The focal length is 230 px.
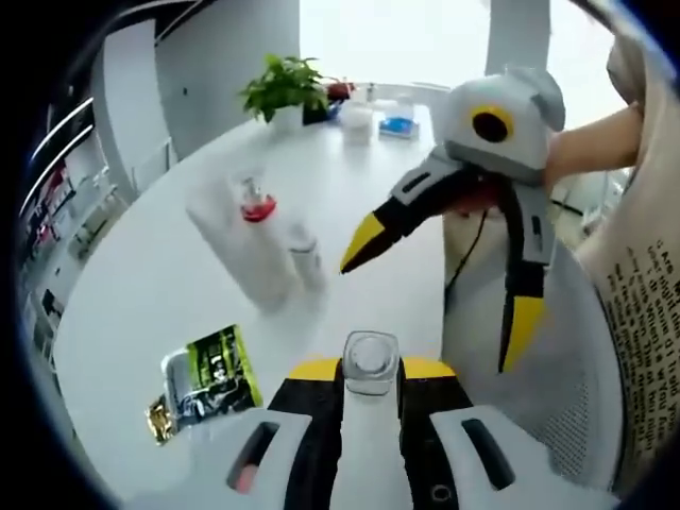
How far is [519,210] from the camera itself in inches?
4.89

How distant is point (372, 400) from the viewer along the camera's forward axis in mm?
213

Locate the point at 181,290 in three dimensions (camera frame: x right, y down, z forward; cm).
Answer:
(-32.1, 5.2, 30.1)

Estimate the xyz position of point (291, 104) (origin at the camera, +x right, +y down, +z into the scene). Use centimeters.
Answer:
(-27.0, -59.7, 67.6)

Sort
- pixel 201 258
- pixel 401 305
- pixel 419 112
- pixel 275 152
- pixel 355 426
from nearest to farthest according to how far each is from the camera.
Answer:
pixel 355 426
pixel 401 305
pixel 201 258
pixel 275 152
pixel 419 112

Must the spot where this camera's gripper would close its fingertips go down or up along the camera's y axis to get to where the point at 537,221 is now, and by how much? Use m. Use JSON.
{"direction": "up", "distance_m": 0.076}

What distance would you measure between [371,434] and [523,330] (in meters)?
0.186

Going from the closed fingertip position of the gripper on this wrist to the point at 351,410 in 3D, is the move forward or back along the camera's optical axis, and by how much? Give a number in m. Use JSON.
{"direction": "forward", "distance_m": 0.081}

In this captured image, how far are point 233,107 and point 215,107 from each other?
0.276 m

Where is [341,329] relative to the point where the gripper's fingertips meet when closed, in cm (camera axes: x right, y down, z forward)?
(-2.3, 3.5, 14.7)

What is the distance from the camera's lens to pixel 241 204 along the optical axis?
20.5 centimetres

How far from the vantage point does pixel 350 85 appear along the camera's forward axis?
107.5 cm

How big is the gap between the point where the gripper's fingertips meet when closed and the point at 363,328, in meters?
0.152

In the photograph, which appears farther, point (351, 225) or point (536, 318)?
point (351, 225)

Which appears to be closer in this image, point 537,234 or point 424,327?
point 537,234

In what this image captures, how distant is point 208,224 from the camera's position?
16.0 centimetres

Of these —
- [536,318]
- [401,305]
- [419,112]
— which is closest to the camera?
[536,318]

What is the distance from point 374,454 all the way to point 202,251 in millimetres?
440

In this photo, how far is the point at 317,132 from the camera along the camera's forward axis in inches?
31.44

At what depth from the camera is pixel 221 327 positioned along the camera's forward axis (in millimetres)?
263

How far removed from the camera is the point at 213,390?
0.201m

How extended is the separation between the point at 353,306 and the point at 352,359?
0.610 feet

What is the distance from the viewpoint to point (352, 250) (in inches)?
6.67

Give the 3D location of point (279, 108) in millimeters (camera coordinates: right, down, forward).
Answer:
(-327, -603, 698)

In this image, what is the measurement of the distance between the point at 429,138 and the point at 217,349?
2.976ft

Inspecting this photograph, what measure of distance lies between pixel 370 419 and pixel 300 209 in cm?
38.4
